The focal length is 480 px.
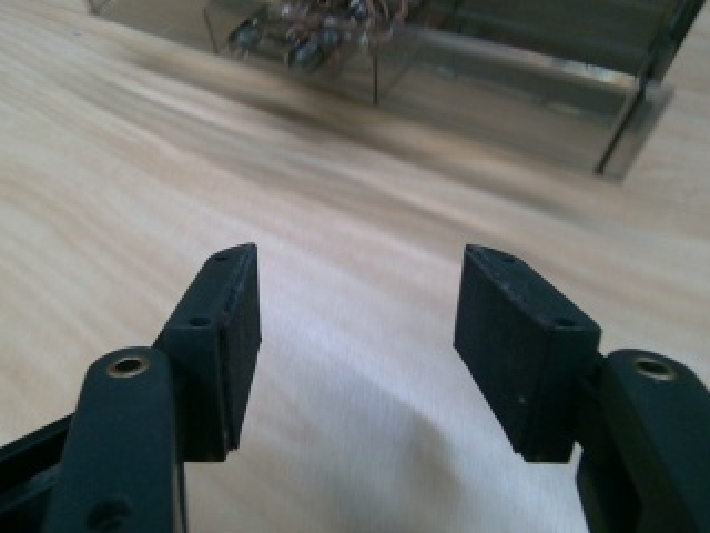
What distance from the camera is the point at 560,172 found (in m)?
0.186

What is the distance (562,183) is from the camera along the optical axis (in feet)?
0.600

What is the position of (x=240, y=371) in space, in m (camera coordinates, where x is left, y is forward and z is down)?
(0.019, 0.080, 0.018)

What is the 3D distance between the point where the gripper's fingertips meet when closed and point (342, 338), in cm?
2.7

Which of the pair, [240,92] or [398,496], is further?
[240,92]

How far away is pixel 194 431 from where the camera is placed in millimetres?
71

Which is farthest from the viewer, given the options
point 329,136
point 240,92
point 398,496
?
point 240,92

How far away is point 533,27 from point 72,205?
0.766 ft

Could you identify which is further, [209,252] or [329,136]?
[329,136]

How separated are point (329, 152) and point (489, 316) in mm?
118

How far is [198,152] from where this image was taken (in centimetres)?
18.8

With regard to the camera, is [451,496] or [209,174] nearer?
[451,496]

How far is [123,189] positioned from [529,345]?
153 millimetres

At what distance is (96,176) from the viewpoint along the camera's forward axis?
177 millimetres

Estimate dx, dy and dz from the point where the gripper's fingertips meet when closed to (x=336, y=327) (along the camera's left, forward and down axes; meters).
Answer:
(0.006, 0.025, 0.011)

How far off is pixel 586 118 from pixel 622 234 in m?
0.053

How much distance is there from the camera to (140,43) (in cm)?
24.5

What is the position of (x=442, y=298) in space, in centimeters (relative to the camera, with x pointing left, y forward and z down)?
(-2.6, 14.6, 1.0)

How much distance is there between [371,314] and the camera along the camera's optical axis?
0.142 metres

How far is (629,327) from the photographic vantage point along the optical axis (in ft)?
0.469

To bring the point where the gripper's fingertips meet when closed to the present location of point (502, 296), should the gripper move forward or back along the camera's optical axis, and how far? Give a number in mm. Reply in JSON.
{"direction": "back", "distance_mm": 26}

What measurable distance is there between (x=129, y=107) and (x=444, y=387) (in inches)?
7.05

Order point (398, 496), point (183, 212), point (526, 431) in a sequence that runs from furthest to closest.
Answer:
point (183, 212) → point (398, 496) → point (526, 431)

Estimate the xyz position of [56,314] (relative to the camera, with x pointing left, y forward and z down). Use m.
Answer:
(0.088, 0.136, 0.014)

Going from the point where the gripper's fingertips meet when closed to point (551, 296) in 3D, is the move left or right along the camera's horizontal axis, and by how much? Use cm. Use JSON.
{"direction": "right", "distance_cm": 3.2}

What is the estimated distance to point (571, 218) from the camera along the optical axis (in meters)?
0.171
